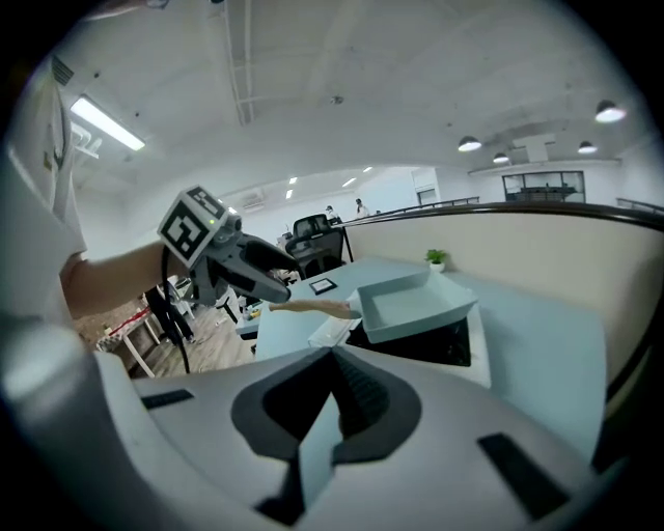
| camera-to-spot at pixel 440,183 distance | 3.8 m. |
| camera-to-spot at pixel 356,163 distance | 2.8 m. |
| camera-to-spot at pixel 391,253 distance | 0.9 m. |
| camera-to-spot at pixel 450,154 distance | 3.3 m. |
